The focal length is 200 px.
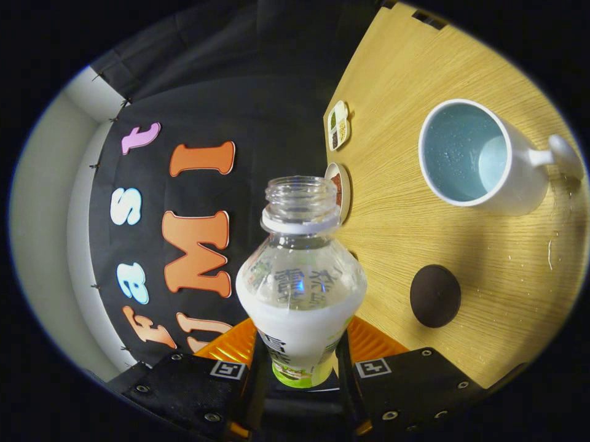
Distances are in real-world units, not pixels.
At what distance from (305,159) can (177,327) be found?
1051 millimetres

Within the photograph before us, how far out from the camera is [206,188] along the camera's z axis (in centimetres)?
77.0

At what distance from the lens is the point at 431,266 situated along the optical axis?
0.809 ft

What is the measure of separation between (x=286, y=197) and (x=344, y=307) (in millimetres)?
55

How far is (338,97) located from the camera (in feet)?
2.165

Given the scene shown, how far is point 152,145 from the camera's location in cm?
79.9

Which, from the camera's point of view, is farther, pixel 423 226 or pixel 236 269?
pixel 236 269

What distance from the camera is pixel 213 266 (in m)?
0.721

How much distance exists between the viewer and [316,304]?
0.230 feet

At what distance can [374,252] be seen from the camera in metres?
0.443

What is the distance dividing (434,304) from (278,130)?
90.6cm

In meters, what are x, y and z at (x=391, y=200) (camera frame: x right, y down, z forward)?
(0.195, -0.050, 0.377)

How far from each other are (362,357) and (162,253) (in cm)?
89.5

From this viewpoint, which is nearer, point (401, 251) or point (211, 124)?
point (401, 251)

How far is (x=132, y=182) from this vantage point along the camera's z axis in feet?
2.507

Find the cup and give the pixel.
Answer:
[477,156]

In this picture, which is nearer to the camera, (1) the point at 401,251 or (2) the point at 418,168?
(2) the point at 418,168

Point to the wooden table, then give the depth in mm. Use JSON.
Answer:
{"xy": [394, 245], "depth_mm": 361}

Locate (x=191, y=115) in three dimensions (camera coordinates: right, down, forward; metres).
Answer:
(-0.553, -0.649, 0.828)
